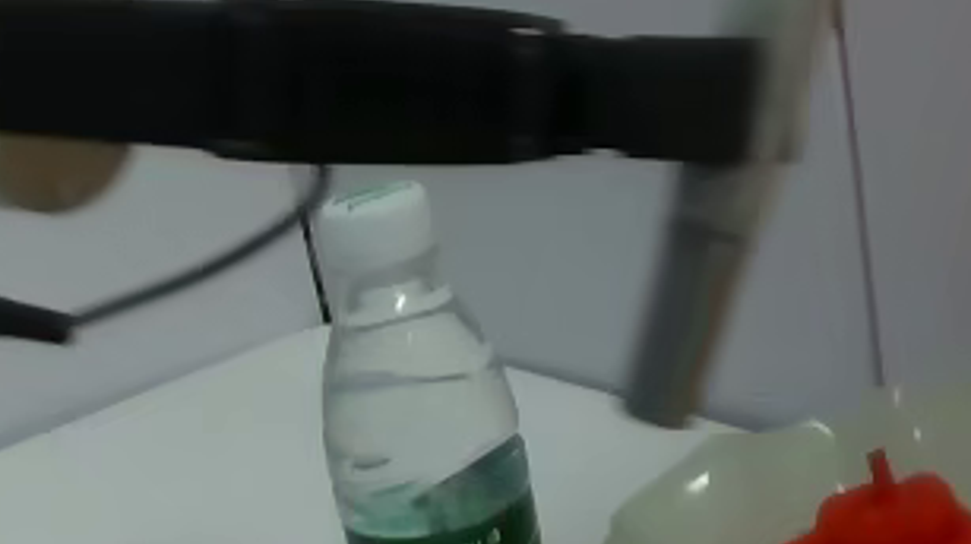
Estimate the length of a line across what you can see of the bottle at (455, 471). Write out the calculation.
Physical size ≈ 5.8 cm
Edge pixels: (338, 495), (527, 458)
Apparent size = √((527 − 338)² + (495 − 458)²) = 193 px
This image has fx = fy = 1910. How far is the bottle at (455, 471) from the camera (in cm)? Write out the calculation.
Distance = focal length × physical size ÷ apparent size = 1910 × 5.8 ÷ 193 = 57.4 cm
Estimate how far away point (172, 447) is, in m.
0.933
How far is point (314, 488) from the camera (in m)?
0.840
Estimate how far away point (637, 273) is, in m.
0.820
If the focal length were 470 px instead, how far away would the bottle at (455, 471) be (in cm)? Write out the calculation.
Distance = focal length × physical size ÷ apparent size = 470 × 5.8 ÷ 193 = 14.1 cm
